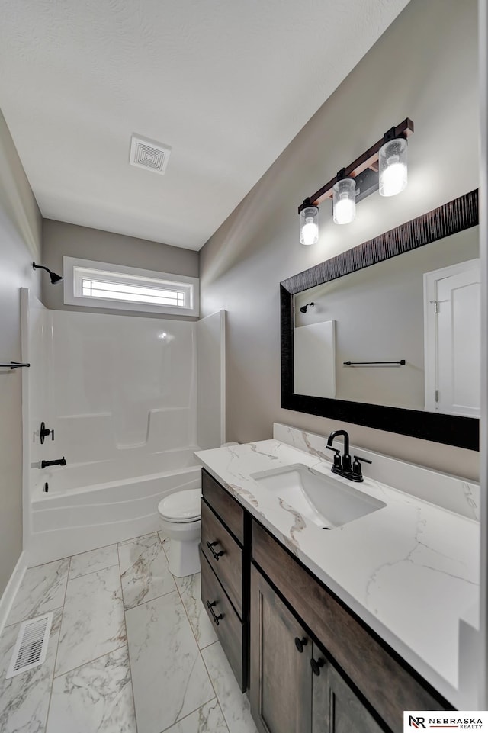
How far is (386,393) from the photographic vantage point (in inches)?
43.9

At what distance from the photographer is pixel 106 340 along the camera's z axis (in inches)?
107

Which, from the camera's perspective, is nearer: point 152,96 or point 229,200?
point 152,96

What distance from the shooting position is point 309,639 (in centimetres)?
72

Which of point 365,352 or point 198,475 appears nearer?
point 365,352

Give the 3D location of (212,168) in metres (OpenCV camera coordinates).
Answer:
(-0.21, -1.29, 1.85)

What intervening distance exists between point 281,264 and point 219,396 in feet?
4.08

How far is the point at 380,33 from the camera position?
1.12 meters

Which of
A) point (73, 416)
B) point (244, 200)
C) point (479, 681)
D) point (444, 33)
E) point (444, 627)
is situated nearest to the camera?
point (479, 681)

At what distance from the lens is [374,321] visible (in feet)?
3.84

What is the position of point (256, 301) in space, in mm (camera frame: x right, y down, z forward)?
(88, -453, 1984)

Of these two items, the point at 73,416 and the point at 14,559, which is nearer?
the point at 14,559

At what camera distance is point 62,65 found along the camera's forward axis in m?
1.23

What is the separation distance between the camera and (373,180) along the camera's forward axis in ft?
3.73

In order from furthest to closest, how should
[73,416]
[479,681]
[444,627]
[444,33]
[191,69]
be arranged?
[73,416]
[191,69]
[444,33]
[444,627]
[479,681]

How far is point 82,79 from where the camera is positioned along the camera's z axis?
1.29 metres

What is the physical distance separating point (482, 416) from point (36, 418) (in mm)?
2500

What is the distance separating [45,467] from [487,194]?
8.68ft

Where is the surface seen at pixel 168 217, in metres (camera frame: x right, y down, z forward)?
(-0.65, -1.29, 2.46)

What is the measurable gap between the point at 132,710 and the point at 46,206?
3110mm

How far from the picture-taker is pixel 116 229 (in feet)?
8.84

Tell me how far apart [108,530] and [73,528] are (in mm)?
233

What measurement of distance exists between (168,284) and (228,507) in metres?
2.52
